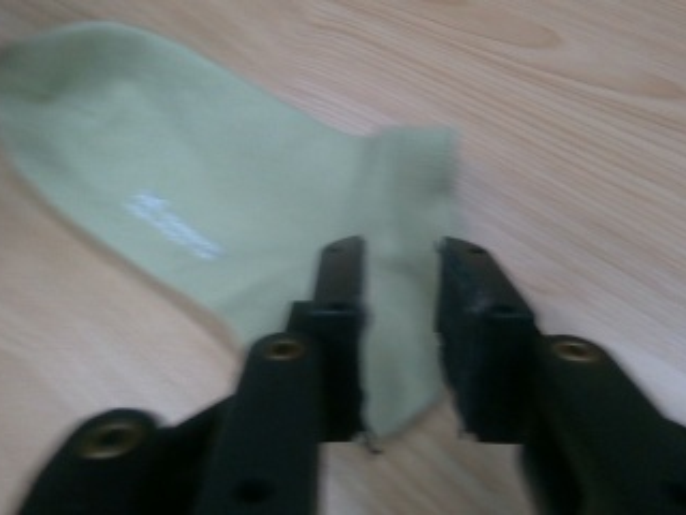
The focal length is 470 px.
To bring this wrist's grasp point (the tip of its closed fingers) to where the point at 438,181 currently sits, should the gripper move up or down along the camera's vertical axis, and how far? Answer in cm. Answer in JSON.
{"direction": "up", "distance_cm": 2.9}

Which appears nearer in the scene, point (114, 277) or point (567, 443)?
point (567, 443)

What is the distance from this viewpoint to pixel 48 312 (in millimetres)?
161

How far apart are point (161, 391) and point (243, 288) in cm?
4.1

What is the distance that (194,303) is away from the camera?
154 mm

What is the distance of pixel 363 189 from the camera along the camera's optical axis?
0.151m

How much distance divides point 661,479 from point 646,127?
155 mm

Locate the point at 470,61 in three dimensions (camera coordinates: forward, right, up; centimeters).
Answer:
(18.2, 5.1, 7.8)

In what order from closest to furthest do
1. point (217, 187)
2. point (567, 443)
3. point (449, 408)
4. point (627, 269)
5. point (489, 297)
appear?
point (567, 443), point (489, 297), point (449, 408), point (627, 269), point (217, 187)

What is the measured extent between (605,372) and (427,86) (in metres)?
0.142

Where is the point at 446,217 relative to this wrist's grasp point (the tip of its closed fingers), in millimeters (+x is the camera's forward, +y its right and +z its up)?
(24, 19, 18)

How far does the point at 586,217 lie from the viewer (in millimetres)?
152

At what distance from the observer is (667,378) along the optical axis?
5.17 inches

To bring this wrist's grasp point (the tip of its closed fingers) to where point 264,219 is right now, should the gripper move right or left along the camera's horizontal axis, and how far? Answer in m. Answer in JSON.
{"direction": "left", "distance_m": 0.038}

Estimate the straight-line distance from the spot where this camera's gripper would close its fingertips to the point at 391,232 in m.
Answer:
0.029

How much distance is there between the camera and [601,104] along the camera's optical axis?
0.169 m

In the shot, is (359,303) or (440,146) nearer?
(359,303)

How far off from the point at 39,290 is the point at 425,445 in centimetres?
14.0

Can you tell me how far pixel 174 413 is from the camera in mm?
143

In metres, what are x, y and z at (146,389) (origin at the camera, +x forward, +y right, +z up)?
(0.147, -0.061, -0.041)

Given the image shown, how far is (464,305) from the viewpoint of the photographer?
0.082 m

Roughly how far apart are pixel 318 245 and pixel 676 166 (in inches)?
4.95

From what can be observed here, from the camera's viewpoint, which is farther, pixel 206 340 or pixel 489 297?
pixel 206 340

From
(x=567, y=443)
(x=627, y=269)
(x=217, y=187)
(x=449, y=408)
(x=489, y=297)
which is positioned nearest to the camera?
(x=567, y=443)

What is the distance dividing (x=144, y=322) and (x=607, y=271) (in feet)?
0.495

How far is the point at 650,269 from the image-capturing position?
144mm

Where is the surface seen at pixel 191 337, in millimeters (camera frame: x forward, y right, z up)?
(152, -49, -26)
